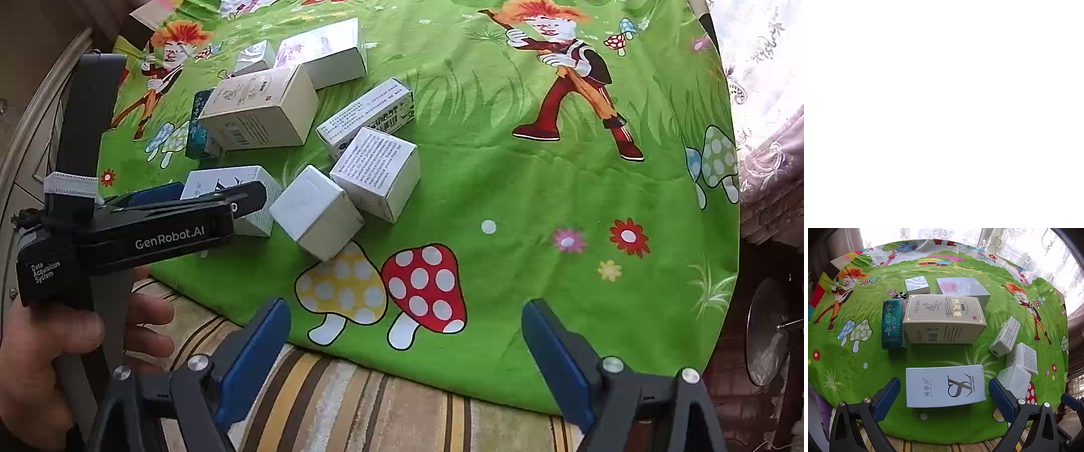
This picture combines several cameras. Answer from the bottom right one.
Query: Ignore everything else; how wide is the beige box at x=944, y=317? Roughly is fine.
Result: roughly 7cm
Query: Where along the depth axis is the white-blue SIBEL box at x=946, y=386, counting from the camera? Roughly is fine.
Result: Its depth is about 10cm.
